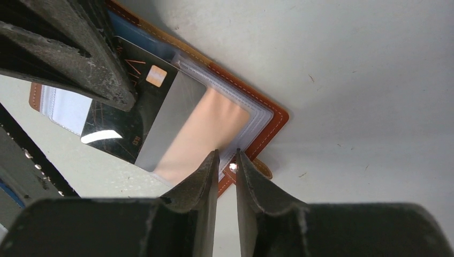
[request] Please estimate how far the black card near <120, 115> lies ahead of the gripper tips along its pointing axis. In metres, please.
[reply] 0.018 m
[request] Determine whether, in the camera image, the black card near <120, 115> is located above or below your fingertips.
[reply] above
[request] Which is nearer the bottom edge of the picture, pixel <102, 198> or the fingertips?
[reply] pixel <102, 198>
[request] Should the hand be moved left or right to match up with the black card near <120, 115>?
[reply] left
